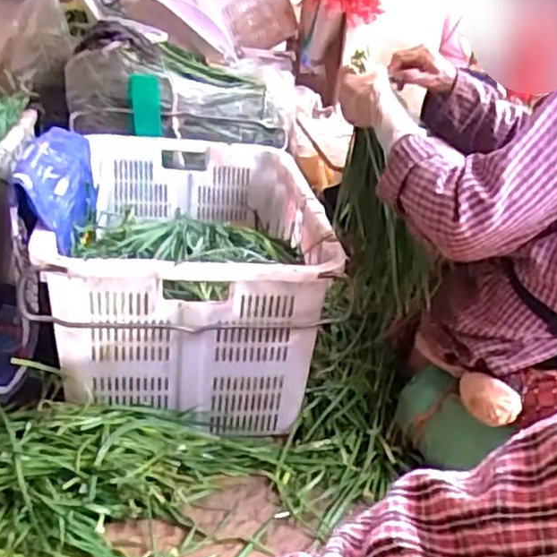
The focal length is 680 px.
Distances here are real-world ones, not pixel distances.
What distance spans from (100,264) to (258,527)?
1.393ft

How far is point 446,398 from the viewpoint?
1036mm

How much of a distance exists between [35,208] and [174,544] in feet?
1.612

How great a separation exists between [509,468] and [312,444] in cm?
82.6

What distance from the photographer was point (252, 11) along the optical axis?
1842mm

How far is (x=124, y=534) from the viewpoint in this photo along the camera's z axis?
920 millimetres

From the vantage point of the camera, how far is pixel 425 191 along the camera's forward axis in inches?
33.84

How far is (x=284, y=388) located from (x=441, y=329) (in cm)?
26.5

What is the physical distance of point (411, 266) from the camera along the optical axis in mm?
1081

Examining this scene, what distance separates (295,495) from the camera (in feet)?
3.324

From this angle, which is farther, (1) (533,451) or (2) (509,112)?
(2) (509,112)

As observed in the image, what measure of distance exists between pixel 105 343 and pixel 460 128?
25.95 inches

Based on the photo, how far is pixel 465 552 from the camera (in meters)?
0.298

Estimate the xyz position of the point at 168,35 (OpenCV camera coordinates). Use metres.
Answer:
(-0.229, -0.510, 1.478)

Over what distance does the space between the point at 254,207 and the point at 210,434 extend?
1.945 feet

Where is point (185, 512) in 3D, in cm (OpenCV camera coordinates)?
(-13.2, 33.4, 97.1)

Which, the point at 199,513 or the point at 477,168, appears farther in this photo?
the point at 199,513

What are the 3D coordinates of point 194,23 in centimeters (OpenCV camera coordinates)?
(-18.1, -55.3, 152.7)

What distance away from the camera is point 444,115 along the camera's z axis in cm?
110.5

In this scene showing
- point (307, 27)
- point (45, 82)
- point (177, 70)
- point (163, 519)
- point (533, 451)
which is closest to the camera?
point (533, 451)

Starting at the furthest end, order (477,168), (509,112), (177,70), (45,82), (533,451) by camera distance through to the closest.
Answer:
(45,82)
(177,70)
(509,112)
(477,168)
(533,451)

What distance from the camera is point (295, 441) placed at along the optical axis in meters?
1.115

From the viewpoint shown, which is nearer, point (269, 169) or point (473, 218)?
point (473, 218)
